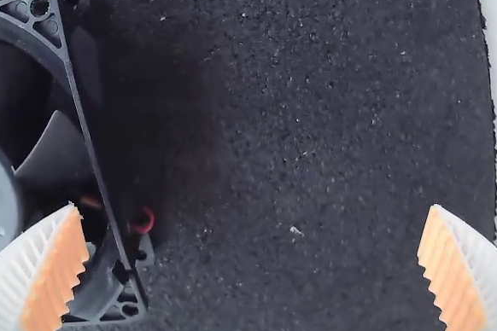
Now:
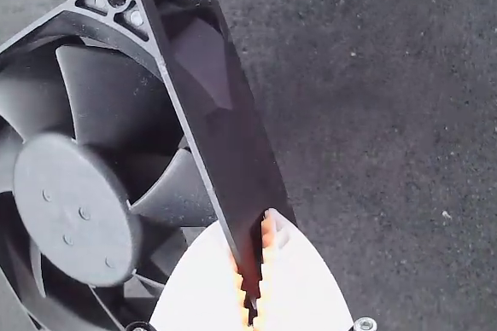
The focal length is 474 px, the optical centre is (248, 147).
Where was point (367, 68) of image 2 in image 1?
[180, 38]
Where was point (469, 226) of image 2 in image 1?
[329, 243]
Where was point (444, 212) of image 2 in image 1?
[293, 228]
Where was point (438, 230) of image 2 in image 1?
[285, 248]
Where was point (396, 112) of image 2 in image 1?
[222, 98]
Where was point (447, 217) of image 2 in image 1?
[297, 234]
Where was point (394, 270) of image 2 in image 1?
[228, 294]
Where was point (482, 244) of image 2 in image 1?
[349, 262]
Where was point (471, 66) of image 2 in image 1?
[342, 34]
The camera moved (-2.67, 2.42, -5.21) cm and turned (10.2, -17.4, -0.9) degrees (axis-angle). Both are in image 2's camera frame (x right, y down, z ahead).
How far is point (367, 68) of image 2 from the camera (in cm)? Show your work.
Match in image 1: (180, 38)
Lens distortion: too large to triangulate
Depth ≈ 17.9 cm
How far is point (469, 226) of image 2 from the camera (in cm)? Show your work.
Match in image 1: (329, 243)
Lens distortion: too large to triangulate
Depth ≈ 18.4 cm
